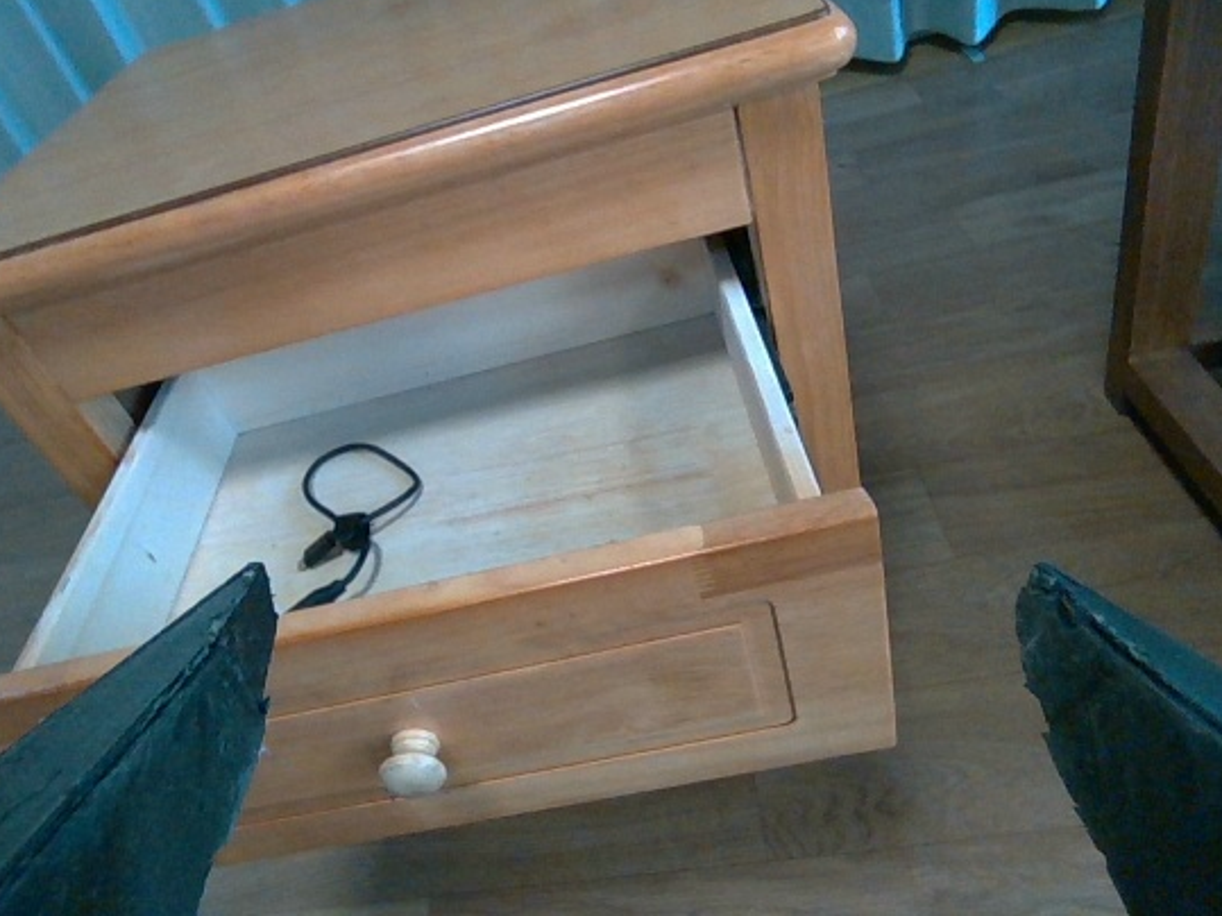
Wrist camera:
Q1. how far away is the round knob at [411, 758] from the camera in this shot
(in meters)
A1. Looks like 0.332 m.

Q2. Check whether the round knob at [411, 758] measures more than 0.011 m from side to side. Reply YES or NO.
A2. YES

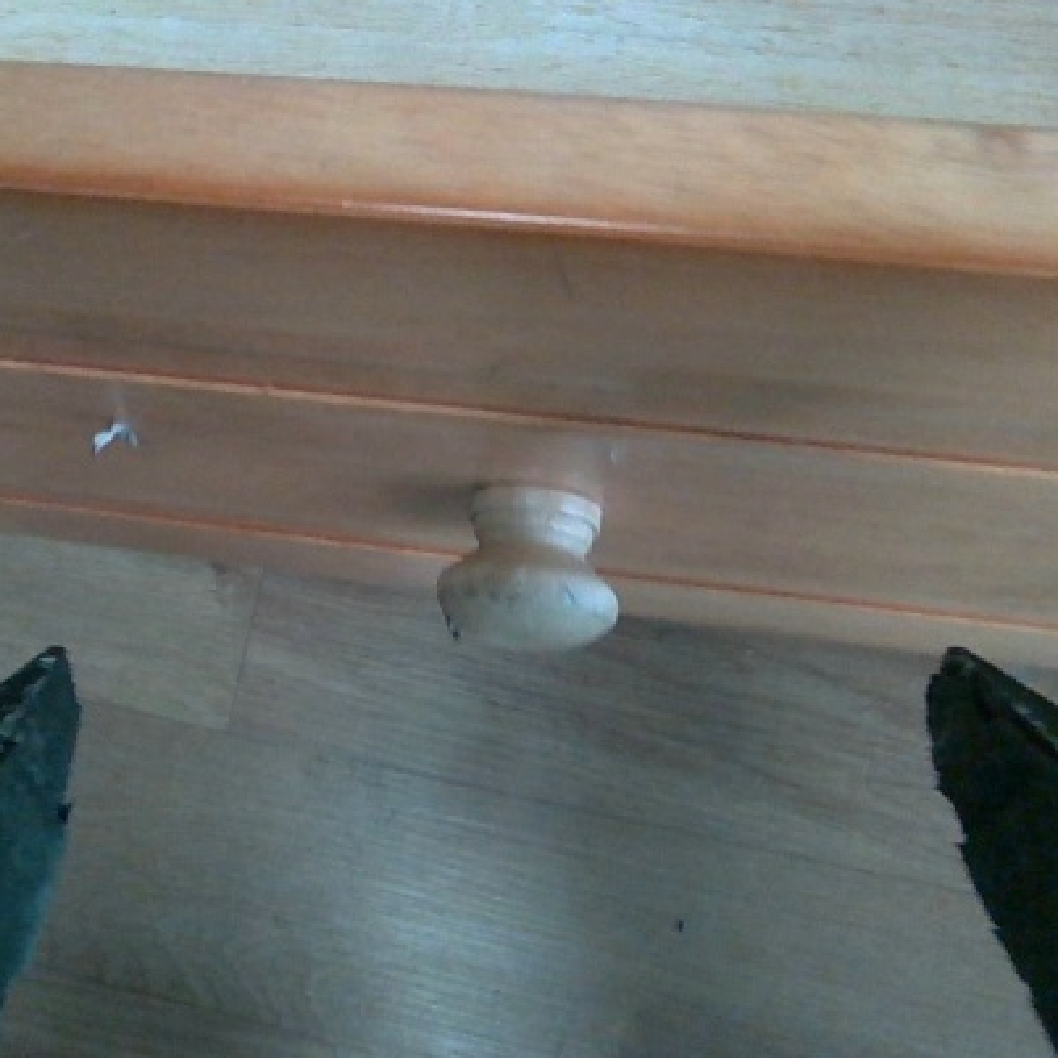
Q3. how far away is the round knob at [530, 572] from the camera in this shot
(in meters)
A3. Looks like 0.135 m.

